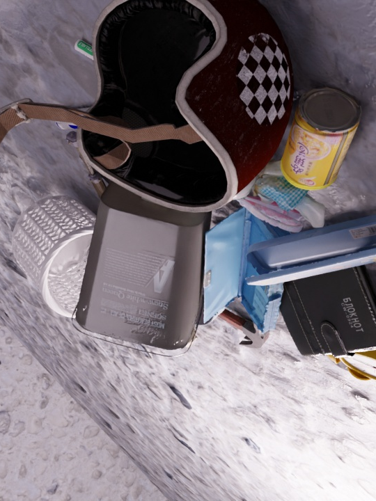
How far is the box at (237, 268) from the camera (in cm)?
96.1
